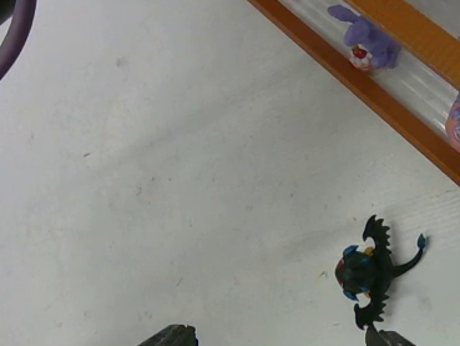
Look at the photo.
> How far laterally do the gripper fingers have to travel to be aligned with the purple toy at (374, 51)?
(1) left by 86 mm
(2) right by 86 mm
(2) right by 86 mm
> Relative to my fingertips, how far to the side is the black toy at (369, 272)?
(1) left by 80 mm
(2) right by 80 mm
(2) right by 80 mm
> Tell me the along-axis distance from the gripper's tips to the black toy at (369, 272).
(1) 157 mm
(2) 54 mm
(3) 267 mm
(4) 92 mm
(1) 157 mm
